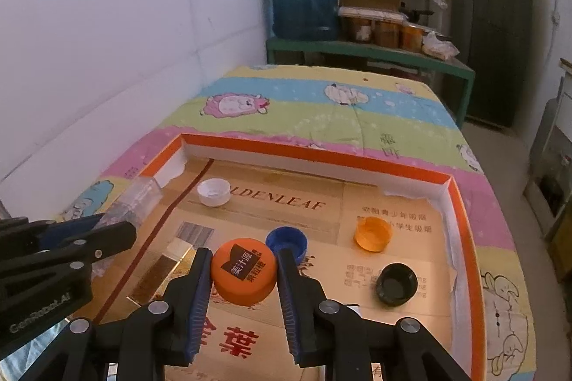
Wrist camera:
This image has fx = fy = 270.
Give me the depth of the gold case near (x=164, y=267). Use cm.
approx. 17.7 cm

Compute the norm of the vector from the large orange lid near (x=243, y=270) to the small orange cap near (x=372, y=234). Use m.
approx. 0.135 m

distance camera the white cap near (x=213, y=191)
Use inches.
approx. 9.8 in

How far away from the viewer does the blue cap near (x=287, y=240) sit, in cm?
approx. 19.7 cm

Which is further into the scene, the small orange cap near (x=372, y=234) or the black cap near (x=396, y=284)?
the small orange cap

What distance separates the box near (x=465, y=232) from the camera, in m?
approx. 0.162 m

